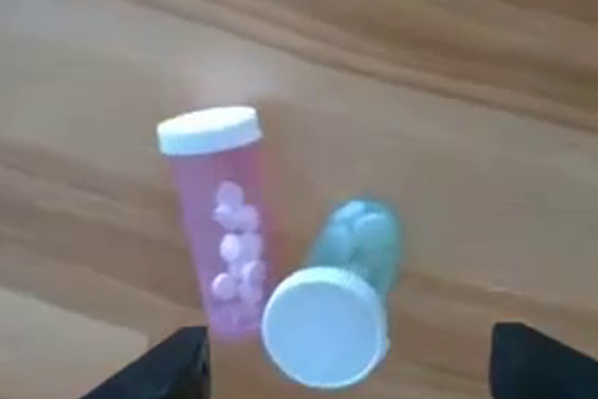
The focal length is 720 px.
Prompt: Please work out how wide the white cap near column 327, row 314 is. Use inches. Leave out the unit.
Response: 1.0

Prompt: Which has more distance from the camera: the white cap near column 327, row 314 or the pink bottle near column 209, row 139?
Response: pink bottle

